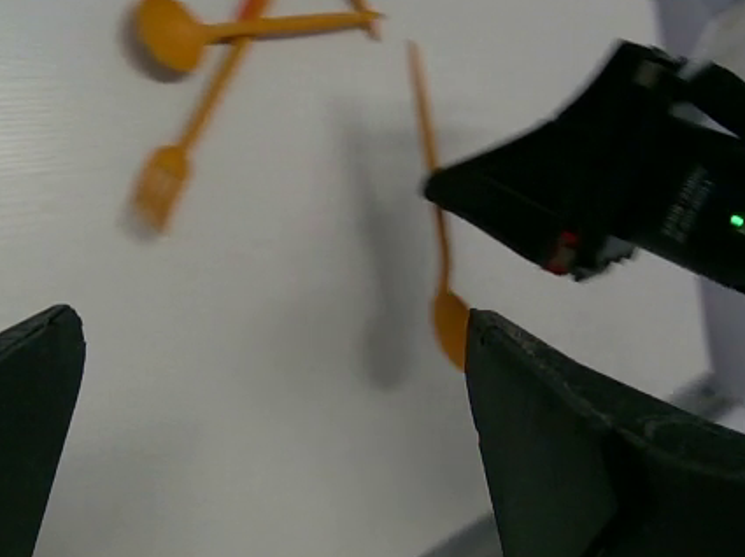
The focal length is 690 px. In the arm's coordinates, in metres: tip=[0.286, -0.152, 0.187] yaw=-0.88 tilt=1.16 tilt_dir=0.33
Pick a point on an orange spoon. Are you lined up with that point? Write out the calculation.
Orange spoon: pixel (451, 310)
Going straight down, the gripper lands at: (19, 334)
Offset right in the image ≈ 0.210 m
Offset up in the image ≈ 0.016 m
Image right, in the arm's axes = (cos(yaw), sin(yaw)) = (cos(-0.88), sin(-0.88)) = (0.637, -0.771)
Image up, in the arm's axes = (-sin(yaw), cos(yaw)) = (0.771, 0.637)
Move = offset right · image right + offset up · image up = 0.210 · (0.637, -0.771) + 0.016 · (0.771, 0.637) = (0.146, -0.152) m
Target = tip + move = (0.286, -0.152) + (0.146, -0.152) = (0.432, -0.304) m
Length of the move = √(0.146² + (-0.152)²) = 0.211 m
Lined up (within 0.02 m)? 0.211 ≥ 0.02, so no
